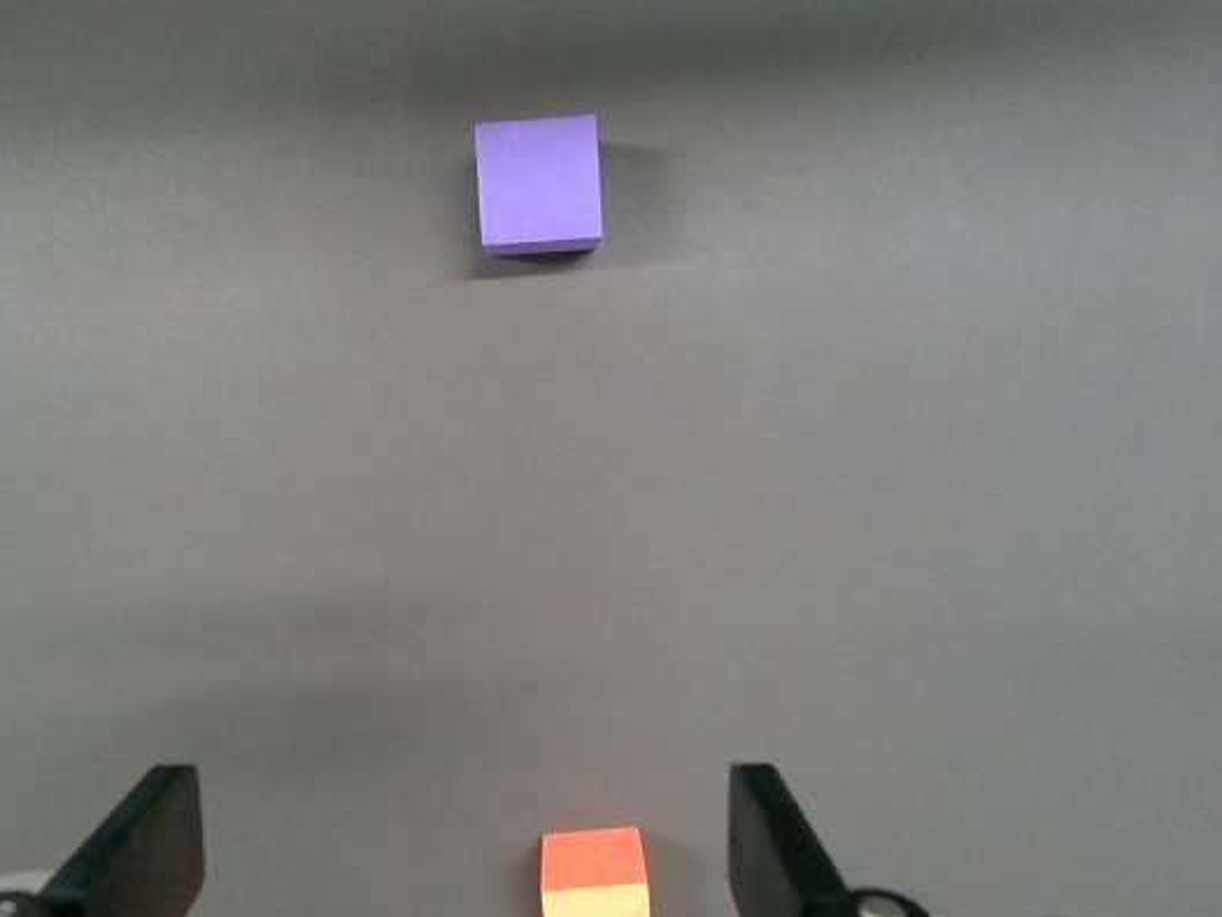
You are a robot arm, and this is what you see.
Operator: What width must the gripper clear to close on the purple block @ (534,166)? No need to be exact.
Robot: approx. 0.06 m
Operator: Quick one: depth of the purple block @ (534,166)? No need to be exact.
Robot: approx. 0.45 m
